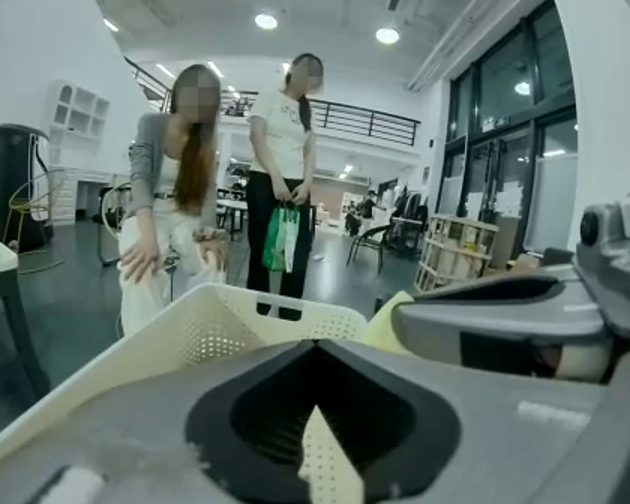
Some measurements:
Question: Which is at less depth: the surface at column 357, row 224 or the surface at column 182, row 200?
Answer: surface at column 182, row 200

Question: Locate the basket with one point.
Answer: column 207, row 338

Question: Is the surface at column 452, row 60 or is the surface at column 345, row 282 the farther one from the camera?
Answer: surface at column 452, row 60

